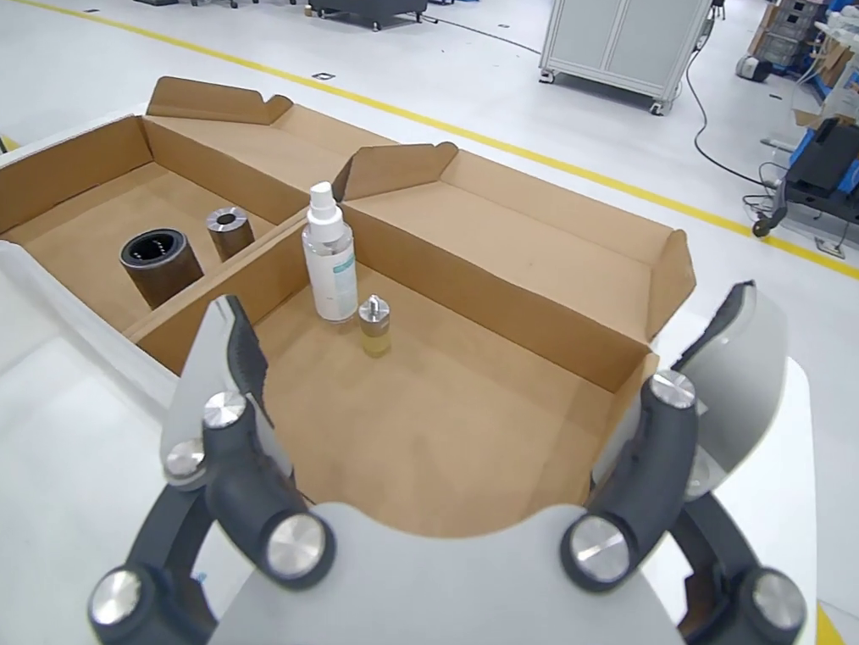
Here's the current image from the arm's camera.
Can you see whether the spray bottle at (327, 263) or the smaller metal sleeve is farther from the camera? Answer in a sentence.
Answer:
Out of the spray bottle at (327, 263) and the smaller metal sleeve, the one further from the camera is the smaller metal sleeve.
How wide should I open the fingers to get around the spray bottle at (327, 263)? Answer in a sentence.
Answer:
The estimated width of the spray bottle at (327, 263) is 4.0 cm.
Using depth, how far is the spray bottle at (327, 263) from the smaller metal sleeve at (229, 230)? Answer in a sentence.
Answer:
distance from the spray bottle at (327, 263) to the smaller metal sleeve is roughly 12.6 cm
I'd like the distance from the camera to the dark cylinder. Answer in a sentence.
Answer:
Seen from the camera, the dark cylinder lies at a depth of 31.9 cm.
Estimate the distance between the camera and the small capped bottle at (375, 330). Answer in a sentence.
Answer:
From the look of it, the small capped bottle at (375, 330) is 34.3 cm from the camera.
